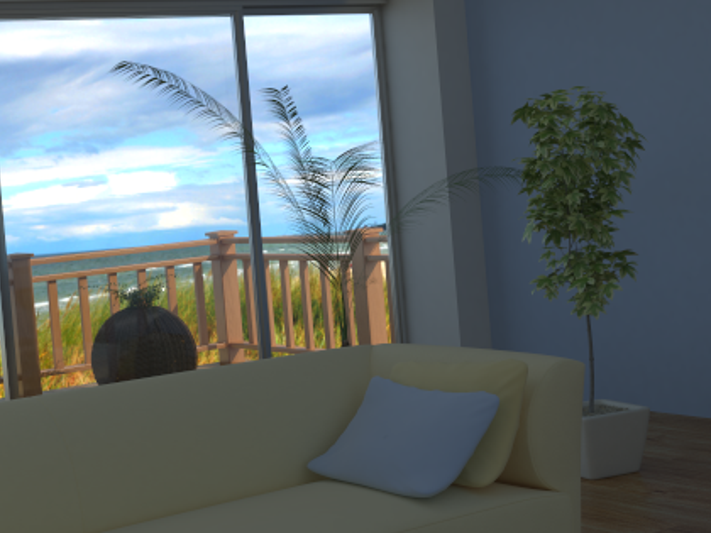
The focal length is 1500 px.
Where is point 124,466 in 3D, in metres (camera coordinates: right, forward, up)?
(-0.60, 3.87, -0.52)

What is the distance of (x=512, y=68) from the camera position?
716 cm

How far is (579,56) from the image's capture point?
6815 millimetres

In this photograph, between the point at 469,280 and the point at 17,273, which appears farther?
the point at 469,280

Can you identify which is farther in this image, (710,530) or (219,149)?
(219,149)

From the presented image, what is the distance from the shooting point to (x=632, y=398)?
22.3 ft

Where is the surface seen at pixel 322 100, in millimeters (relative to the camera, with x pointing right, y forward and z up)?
(-164, 7383, 818)

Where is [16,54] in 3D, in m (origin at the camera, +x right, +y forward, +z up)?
(-1.46, 6.33, 0.91)

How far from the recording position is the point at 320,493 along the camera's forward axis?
391 centimetres

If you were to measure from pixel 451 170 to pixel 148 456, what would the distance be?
369 centimetres

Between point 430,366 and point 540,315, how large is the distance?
313 cm

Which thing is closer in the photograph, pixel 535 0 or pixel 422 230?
pixel 535 0

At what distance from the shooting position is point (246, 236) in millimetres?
7054

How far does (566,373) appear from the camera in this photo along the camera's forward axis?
3.97m

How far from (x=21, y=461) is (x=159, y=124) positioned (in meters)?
3.25

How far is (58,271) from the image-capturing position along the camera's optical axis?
6466mm

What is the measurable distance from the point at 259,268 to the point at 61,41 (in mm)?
1434

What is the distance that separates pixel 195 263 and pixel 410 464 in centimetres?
324

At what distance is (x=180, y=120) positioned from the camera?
22.4 feet

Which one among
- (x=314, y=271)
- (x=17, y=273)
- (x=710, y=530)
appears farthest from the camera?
(x=314, y=271)

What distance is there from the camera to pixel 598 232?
5.30 meters

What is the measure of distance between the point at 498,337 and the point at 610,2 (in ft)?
5.77

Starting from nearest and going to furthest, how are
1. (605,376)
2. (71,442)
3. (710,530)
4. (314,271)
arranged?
(71,442) → (710,530) → (605,376) → (314,271)
